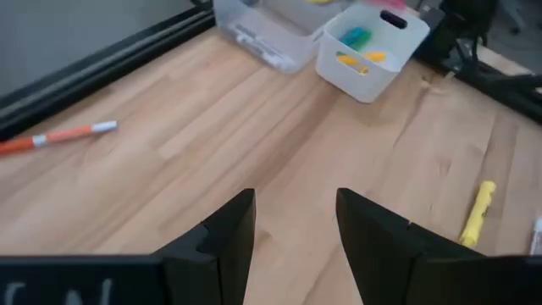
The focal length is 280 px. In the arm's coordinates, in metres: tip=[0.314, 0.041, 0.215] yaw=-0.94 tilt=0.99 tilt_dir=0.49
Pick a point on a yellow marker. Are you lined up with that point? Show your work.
Yellow marker: pixel (488, 186)
Going straight down, the gripper lands at: (238, 295)
Gap right in the picture: about 0.358 m
Gap up in the picture: about 0.153 m
Picture right, in the arm's axes = (cos(yaw), sin(yaw)) = (cos(-0.94), sin(-0.94)) = (0.590, -0.808)
Picture up, in the arm's axes = (-sin(yaw), cos(yaw)) = (0.808, 0.590)
Move = gap right * picture right + gap up * picture up = 0.358 * (0.590, -0.808) + 0.153 * (0.808, 0.590) = (0.335, -0.199) m
Target = tip + move = (0.314, 0.041) + (0.335, -0.199) = (0.649, -0.158) m
Distance to move = sqrt(0.335^2 + (-0.199)^2) = 0.390 m
Lined up (within 0.02 m)? 0.390 >= 0.02, so no
